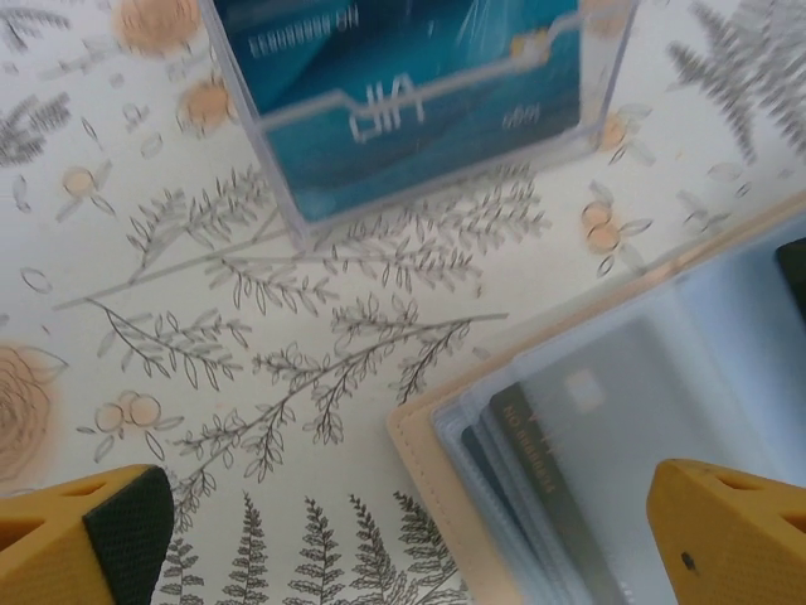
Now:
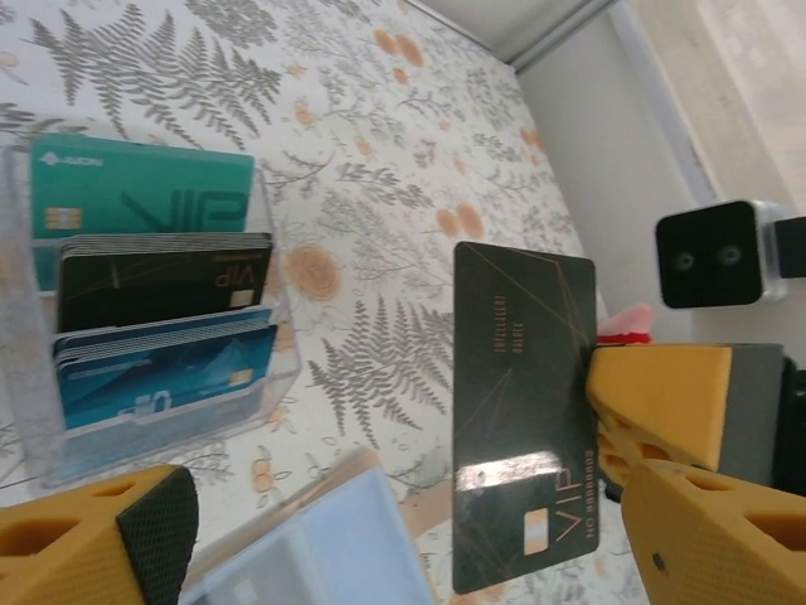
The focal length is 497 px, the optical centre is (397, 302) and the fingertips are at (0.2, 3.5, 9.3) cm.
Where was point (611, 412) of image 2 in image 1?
out of view
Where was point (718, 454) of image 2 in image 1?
out of view
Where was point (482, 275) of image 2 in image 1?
out of view
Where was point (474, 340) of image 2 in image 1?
out of view
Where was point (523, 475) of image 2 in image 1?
out of view
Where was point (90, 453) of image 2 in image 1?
[329, 184]
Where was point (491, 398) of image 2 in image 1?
out of view
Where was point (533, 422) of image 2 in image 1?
out of view
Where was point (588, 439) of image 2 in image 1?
out of view
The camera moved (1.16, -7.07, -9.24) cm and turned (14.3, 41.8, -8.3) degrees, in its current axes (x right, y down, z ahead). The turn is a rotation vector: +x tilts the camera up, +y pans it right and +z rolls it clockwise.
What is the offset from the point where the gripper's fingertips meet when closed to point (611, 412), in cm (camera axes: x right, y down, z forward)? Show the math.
In image 1: out of view, so can't triangulate
Depth ≈ 14.0 cm
Right of the camera = (x − centre x) × depth ÷ focal length = (611 − 397) × 14.0 ÷ 497 = 6.0 cm
Down from the camera = (y − centre y) × depth ÷ focal length = (412 − 302) × 14.0 ÷ 497 = 3.1 cm
From the fingertips = (right, down, depth) − fingertips = (6.0, 3.1, 14.0) − (0.2, 3.5, 9.3) = (5.8, -0.4, 4.7) cm
Between the fingers? no
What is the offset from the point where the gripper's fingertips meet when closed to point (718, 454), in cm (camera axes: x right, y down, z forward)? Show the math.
In image 1: out of view, so can't triangulate
Depth ≈ 13.1 cm
Right of the camera = (x − centre x) × depth ÷ focal length = (718 − 397) × 13.1 ÷ 497 = 8.5 cm
Down from the camera = (y − centre y) × depth ÷ focal length = (454 − 302) × 13.1 ÷ 497 = 4.0 cm
From the fingertips = (right, down, depth) − fingertips = (8.5, 4.0, 13.1) − (0.2, 3.5, 9.3) = (8.3, 0.5, 3.8) cm
Between the fingers? no
